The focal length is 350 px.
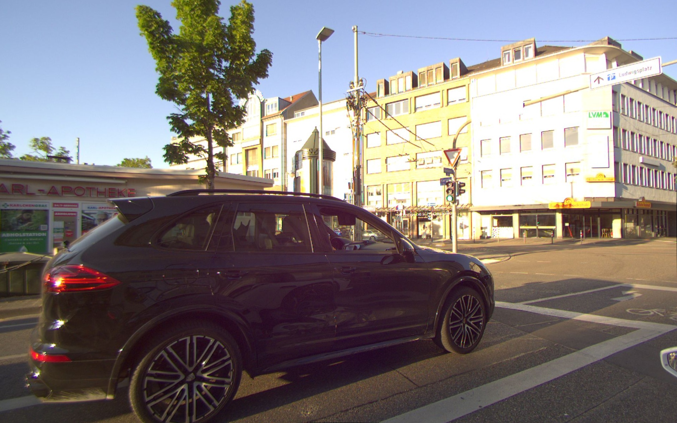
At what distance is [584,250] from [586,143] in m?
19.1

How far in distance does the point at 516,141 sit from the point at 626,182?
34.7ft

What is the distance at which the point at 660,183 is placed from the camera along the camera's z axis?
121 ft

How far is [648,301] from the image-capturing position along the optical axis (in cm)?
636

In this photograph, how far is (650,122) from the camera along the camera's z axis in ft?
118

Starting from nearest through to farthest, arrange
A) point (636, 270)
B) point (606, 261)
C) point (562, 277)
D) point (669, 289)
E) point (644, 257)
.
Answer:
point (669, 289), point (562, 277), point (636, 270), point (606, 261), point (644, 257)

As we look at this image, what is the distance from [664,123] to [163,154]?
50123 mm

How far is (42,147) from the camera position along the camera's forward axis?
34184mm

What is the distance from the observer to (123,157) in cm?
7657

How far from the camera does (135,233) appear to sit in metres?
2.42

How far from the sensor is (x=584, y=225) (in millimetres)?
35335

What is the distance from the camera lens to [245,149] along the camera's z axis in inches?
2196

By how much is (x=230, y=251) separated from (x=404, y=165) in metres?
39.1

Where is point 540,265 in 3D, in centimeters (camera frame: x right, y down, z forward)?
(669, 165, 1168)

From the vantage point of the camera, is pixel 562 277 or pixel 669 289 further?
pixel 562 277

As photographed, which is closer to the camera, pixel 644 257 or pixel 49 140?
pixel 644 257

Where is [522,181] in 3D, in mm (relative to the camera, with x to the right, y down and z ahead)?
(17519, -3072, 33459)

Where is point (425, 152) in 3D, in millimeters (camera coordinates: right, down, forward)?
(9532, -6644, 39113)

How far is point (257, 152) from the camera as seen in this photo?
5344 centimetres

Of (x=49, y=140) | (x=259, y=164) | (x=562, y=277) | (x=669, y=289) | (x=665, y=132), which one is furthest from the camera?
(x=259, y=164)

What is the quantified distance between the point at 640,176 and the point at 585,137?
9.37m

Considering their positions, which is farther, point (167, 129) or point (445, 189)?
point (445, 189)

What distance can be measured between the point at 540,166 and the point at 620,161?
7.35 meters
